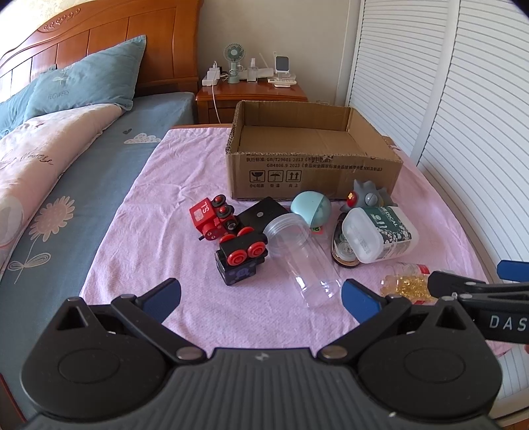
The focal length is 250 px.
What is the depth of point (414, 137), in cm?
72.3
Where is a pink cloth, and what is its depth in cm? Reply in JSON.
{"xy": [151, 244], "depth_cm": 28.9}
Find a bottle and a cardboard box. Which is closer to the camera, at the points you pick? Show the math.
Bottle: pixel (293, 245), depth ~ 25.3 cm
Cardboard box: pixel (337, 147), depth ~ 45.4 cm
Comparison: 25.3 < 45.4
Closer to the camera: bottle
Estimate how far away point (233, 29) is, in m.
0.986
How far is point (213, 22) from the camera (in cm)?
94.4
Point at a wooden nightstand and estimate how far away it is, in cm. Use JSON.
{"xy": [228, 94], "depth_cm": 91.2}
